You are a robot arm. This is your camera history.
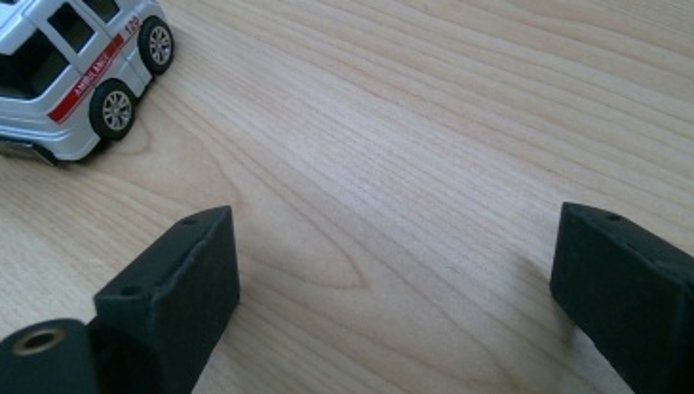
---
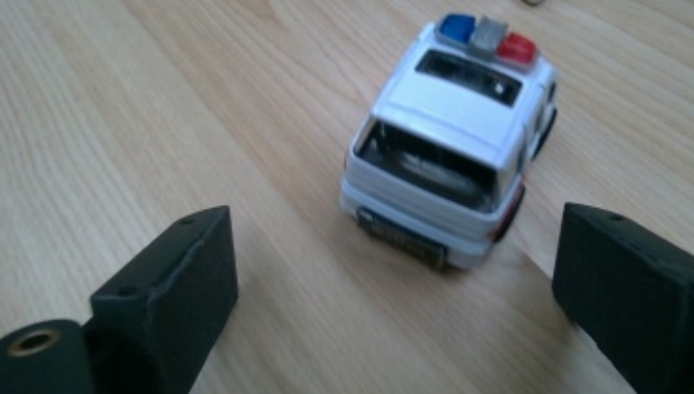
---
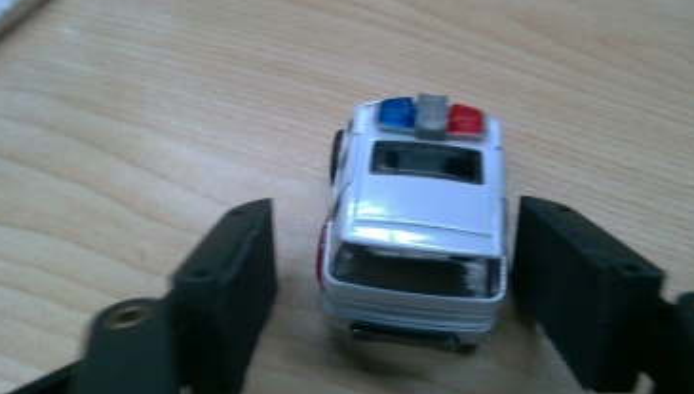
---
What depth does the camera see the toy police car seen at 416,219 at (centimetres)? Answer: 8.6 centimetres
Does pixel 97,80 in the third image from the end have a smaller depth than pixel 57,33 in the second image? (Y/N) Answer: Y
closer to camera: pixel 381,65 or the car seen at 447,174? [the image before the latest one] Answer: The car seen at 447,174
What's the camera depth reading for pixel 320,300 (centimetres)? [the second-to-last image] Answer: 10.0 centimetres
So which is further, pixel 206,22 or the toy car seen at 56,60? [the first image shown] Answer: Pixel 206,22
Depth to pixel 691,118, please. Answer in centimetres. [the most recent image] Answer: 13.0 centimetres
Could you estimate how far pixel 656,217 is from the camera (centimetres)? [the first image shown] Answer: 11.1 centimetres
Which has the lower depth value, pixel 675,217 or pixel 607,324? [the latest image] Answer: Pixel 607,324
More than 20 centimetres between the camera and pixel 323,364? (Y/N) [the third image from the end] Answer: N
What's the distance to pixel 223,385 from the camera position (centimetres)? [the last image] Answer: 6.7 centimetres
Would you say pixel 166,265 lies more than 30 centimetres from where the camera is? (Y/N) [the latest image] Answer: N
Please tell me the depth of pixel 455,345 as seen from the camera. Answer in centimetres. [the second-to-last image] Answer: 9.5 centimetres
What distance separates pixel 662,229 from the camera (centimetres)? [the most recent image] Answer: 11.1 centimetres
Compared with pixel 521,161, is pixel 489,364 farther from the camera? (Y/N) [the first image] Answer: N
